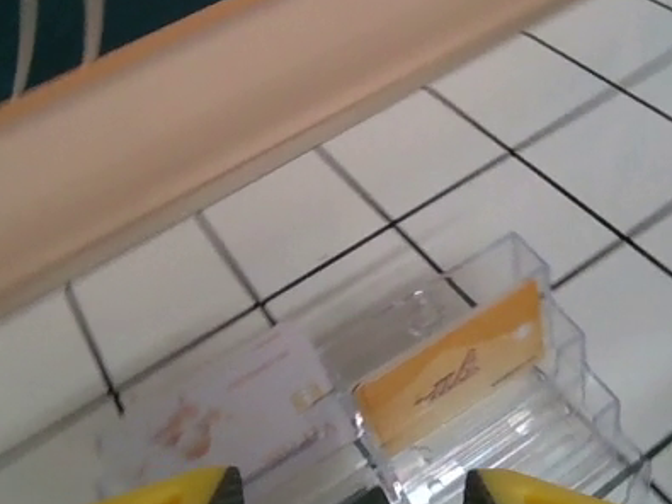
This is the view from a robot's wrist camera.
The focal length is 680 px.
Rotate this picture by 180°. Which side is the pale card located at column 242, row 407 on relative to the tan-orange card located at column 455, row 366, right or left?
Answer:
right
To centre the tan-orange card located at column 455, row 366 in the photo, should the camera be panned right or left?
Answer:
right
